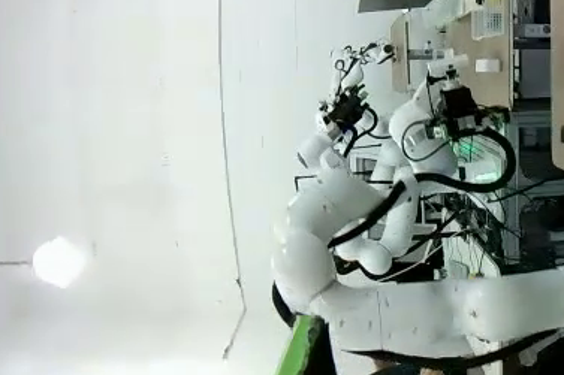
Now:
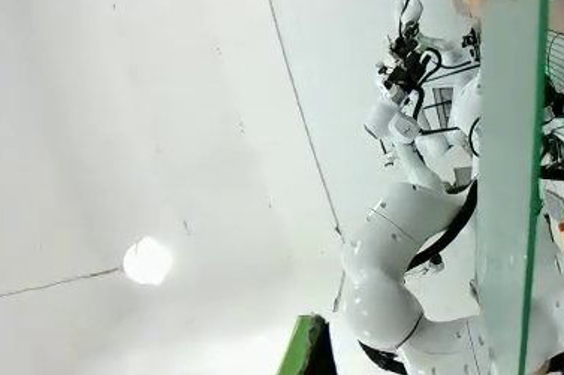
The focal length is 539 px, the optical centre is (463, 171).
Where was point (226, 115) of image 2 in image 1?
[154, 145]
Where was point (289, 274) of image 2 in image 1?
[184, 315]
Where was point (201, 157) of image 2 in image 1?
[121, 180]
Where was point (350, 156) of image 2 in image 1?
[265, 210]
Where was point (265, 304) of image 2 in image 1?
[157, 339]
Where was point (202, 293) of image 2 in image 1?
[96, 317]
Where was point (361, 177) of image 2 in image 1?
[271, 233]
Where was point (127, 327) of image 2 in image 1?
[18, 333]
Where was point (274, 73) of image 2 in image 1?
[208, 115]
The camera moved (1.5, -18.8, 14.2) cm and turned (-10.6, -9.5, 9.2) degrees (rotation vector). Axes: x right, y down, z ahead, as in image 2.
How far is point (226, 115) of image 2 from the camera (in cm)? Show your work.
Match in image 1: (154, 145)
Lens distortion: too large to triangulate
Depth by eye ≈ 489.3 cm
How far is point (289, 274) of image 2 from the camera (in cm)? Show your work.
Match in image 1: (184, 315)
Lens distortion: too large to triangulate
Depth by eye ≈ 552.7 cm
